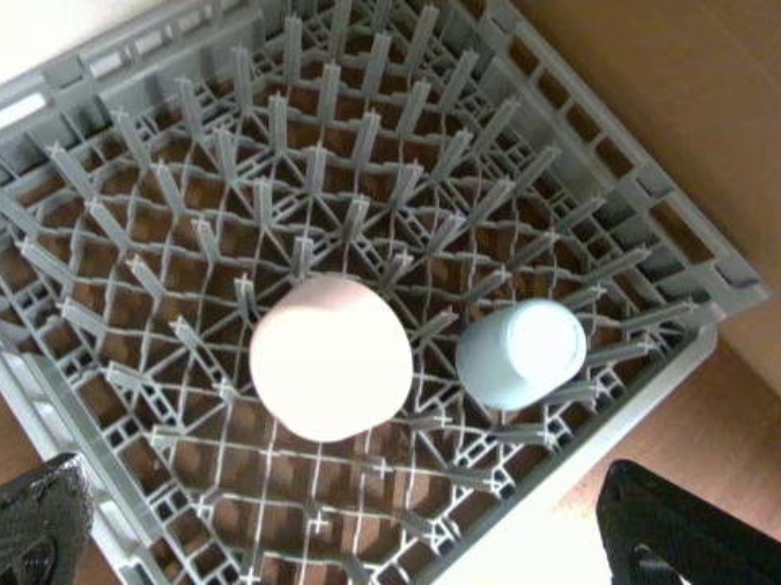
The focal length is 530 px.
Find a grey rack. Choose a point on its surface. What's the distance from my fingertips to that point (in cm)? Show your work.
Where the fingertips would meet: pixel (335, 484), depth: about 9.5 cm
Grey rack: pixel (267, 143), depth: about 49.2 cm
Ahead = object depth - fingertip depth = 49.2 - 9.5 = 39.7 cm
Right of the fingertips: about -6.4 cm
Down from the fingertips: about -17.2 cm
Total distance = sqrt(ahead^2 + right^2 + down^2) = sqrt(39.7^2 + (-6.4)^2 + (-17.2)^2) = 43.7 cm
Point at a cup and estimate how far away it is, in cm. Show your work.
Position in the image: (524, 343)
Opposite edges: (499, 311), (542, 397)
Apparent span = sqrt((542 - 499)^2 + (397 - 311)^2) = 96 px
True span: about 6.5 cm
Depth = focal length * true span / apparent span = 530 * 6.5 / 96 = 35.9 cm
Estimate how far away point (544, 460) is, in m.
0.444
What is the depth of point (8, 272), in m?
0.445
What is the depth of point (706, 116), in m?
0.383
